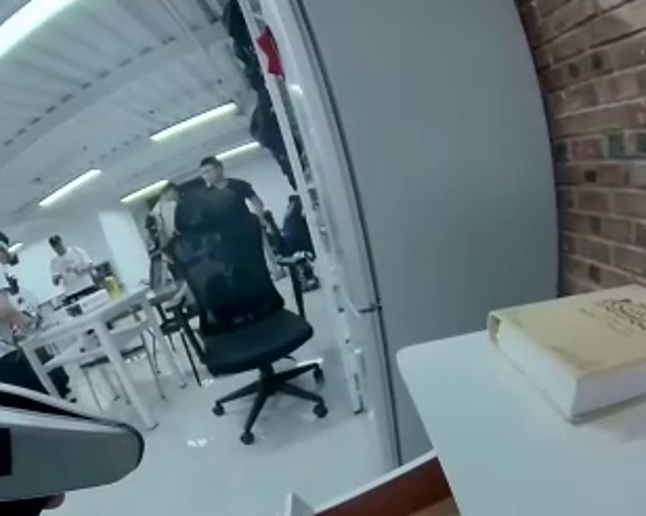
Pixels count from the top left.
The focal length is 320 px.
Operator: Which of the surface at <110, 460> and the surface at <49, 351> is the camera farther from?
A) the surface at <49, 351>
B) the surface at <110, 460>
Robot: A
Operator: Which of the surface at <242, 286> and the surface at <120, 265> is the camera farther from?
A) the surface at <242, 286>
B) the surface at <120, 265>
Robot: B
Operator: Which of the surface at <491, 252> and the surface at <74, 229> is the camera farther from?
A) the surface at <74, 229>
B) the surface at <491, 252>
Robot: A
Operator: What's the z-distance of the surface at <149, 305> from the camera?
A) 0.93 m
B) 1.96 m
C) 0.44 m
D) 0.21 m
Robot: B
Operator: Straight-line distance, the surface at <242, 286> to the surface at <491, 252>?
A) 1.24 m
B) 2.16 m
Robot: A
Operator: Measure how far the surface at <49, 351> and the surface at <149, 305> are from each other.
A) 0.81 m
B) 0.54 m
Robot: A
